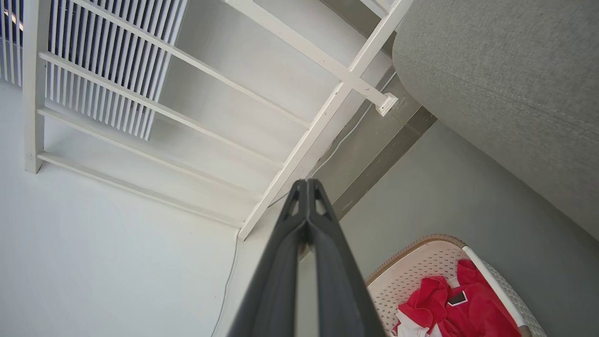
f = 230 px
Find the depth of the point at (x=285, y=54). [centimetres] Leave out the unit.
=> 89.8
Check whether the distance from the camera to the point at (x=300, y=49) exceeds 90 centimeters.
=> No
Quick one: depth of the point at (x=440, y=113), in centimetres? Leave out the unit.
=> 33.4
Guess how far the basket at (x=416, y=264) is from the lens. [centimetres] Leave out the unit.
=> 42.3
